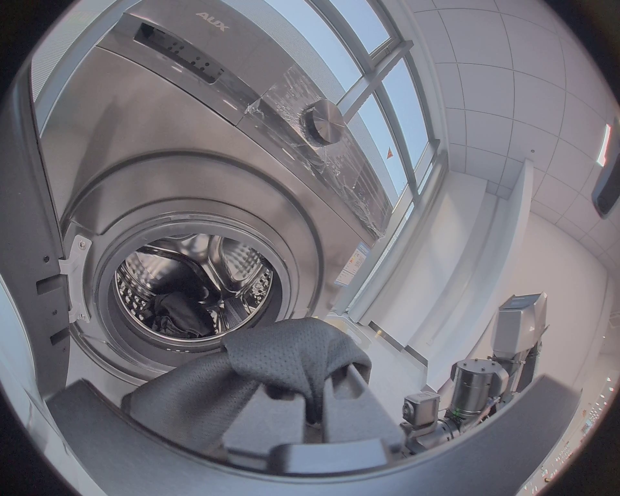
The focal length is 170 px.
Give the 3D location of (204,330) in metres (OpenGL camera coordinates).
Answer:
(-0.261, -0.206, -0.349)

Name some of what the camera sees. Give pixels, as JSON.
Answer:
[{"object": "white panelled ceiling", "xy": [516, 77]}, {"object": "bright strip light", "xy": [604, 144]}]

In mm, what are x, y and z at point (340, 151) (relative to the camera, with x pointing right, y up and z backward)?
(47, 144, -228)

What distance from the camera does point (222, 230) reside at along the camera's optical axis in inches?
7.38

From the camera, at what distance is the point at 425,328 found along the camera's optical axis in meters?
1.95

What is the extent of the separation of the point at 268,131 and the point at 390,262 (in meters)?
2.21

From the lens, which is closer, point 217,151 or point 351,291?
point 217,151

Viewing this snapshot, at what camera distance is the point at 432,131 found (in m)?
1.76

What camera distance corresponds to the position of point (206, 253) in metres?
0.45

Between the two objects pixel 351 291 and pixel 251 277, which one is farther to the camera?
pixel 351 291

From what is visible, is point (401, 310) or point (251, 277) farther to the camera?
point (401, 310)

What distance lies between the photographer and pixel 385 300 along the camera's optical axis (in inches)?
84.60

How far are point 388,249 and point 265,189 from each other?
215.4 centimetres

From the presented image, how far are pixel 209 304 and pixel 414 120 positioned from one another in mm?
2505

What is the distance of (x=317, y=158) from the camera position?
0.21 meters

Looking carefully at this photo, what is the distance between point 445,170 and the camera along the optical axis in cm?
207.2

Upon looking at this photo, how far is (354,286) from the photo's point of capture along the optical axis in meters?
2.07

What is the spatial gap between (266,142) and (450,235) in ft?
8.81
